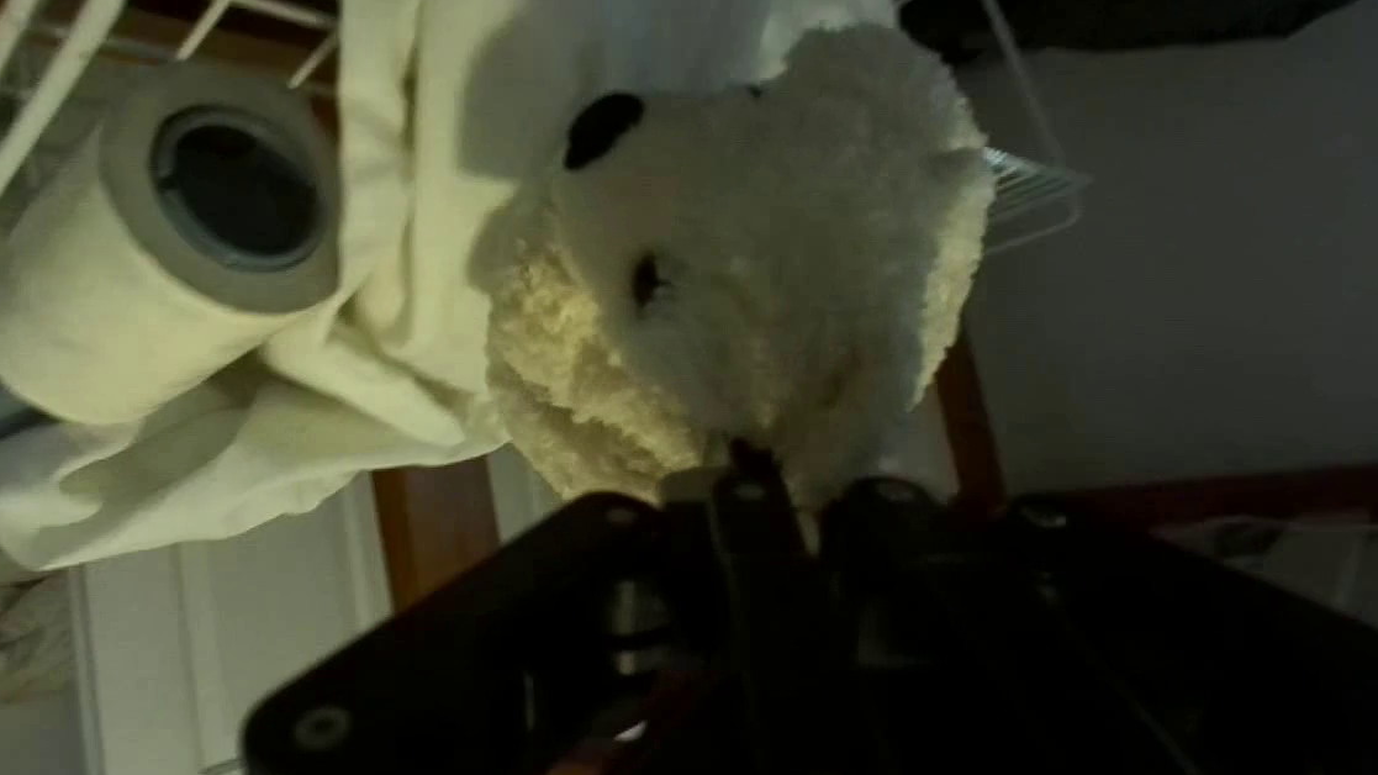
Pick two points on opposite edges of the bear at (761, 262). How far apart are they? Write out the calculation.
Actual span ≈ 8.0 cm
Opposite edges: (523, 250), (973, 274)
Span in pixels = sqrt((973 - 523)^2 + (274 - 250)^2) = 451 px
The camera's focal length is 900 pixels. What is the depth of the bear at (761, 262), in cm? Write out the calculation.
Depth = focal length * actual span / span in pixels = 900 * 8.0 / 451 = 16.0 cm
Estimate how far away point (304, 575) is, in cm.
124.1
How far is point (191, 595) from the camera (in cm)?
118.1
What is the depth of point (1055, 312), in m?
1.265
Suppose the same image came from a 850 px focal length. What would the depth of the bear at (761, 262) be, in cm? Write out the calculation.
Depth = focal length * actual span / span in pixels = 850 * 8.0 / 451 = 15.1 cm
